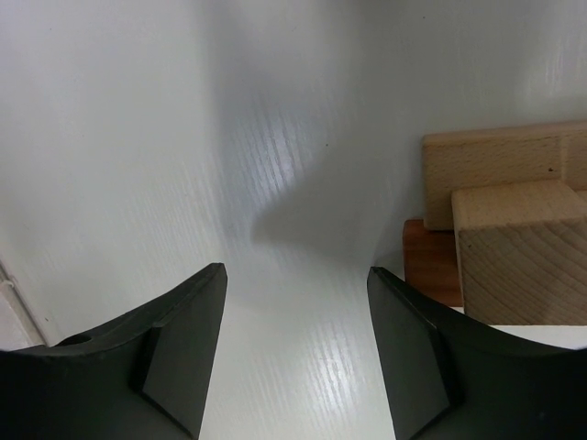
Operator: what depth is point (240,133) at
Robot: about 14.3 cm
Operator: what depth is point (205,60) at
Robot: about 13.6 cm
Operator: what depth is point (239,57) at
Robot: about 13.1 cm
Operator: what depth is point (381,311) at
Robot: about 12.8 cm
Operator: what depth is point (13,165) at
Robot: about 19.2 cm
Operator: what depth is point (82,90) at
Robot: about 15.9 cm
